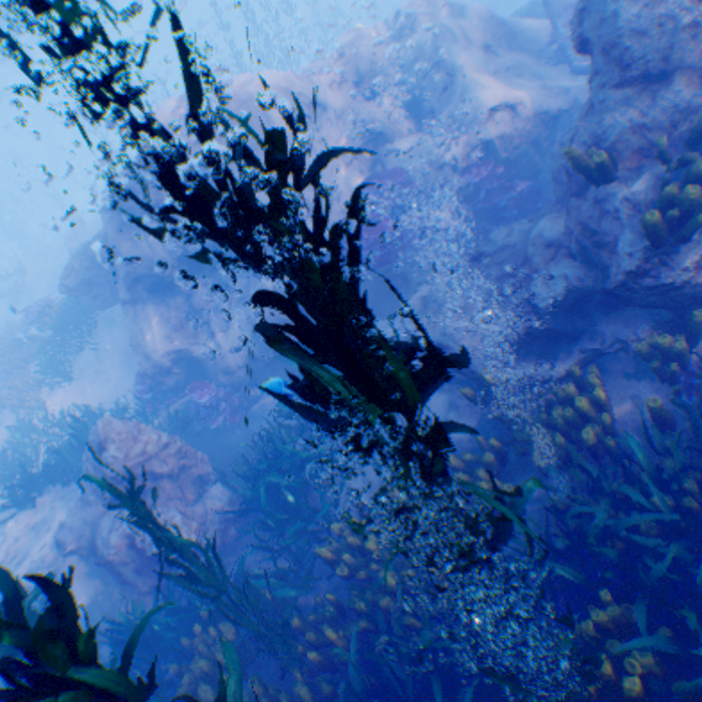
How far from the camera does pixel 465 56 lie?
12777 millimetres

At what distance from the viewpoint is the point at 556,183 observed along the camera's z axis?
9638mm

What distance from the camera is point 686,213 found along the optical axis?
6.52 m

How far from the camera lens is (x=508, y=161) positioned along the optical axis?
40.3ft

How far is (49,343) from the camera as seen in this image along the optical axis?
19536mm

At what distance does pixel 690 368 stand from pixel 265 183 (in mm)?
6495

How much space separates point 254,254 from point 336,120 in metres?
11.9

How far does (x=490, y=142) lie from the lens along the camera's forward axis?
11959 mm

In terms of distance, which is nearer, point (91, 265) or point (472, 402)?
point (472, 402)

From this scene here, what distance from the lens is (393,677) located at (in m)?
6.10

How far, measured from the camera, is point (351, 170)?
13.3 meters

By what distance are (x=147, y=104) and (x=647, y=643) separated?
5358mm

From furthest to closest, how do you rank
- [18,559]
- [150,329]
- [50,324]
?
[50,324]
[150,329]
[18,559]

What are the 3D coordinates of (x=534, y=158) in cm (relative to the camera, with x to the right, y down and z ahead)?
(366, -398, 1224)

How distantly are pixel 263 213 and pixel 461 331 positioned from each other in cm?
628

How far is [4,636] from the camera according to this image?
2.65m

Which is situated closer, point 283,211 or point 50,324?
point 283,211

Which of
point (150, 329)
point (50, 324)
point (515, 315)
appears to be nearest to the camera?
point (515, 315)

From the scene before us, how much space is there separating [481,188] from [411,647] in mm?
8912

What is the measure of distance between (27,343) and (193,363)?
12.0 metres

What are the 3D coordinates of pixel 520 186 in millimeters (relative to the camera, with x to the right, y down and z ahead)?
(3228, -3256, 11717)

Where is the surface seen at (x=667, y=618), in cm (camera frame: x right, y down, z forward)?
(264, 227, 543)

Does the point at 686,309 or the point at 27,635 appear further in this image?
the point at 686,309
